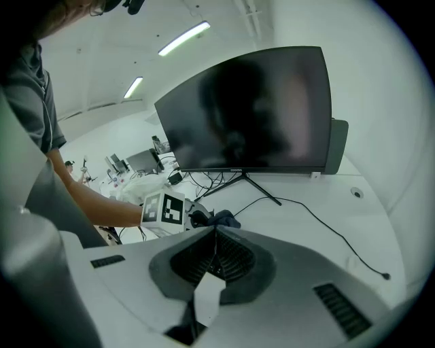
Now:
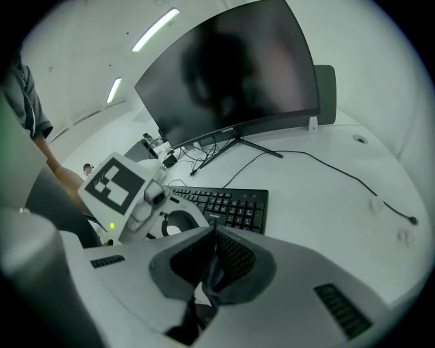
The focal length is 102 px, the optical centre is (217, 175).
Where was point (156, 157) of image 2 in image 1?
[162, 168]
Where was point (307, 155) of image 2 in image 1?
[303, 206]
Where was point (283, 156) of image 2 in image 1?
[281, 204]
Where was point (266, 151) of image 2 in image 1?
[267, 196]
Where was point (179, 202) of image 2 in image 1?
hidden
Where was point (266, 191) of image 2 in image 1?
hidden
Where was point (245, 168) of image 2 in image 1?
[246, 208]
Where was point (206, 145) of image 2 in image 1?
[212, 171]
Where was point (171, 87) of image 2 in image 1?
[191, 118]
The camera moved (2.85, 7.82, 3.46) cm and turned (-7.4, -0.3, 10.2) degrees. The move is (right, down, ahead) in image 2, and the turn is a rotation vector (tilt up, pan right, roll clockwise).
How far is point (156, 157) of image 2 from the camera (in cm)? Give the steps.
In image 1: (162, 168)
Lens distortion: too large to triangulate
Depth by eye ≈ 82.4 cm
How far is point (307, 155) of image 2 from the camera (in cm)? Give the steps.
In image 1: (303, 206)
Lens distortion: too large to triangulate
Depth by eye ≈ 25.5 cm
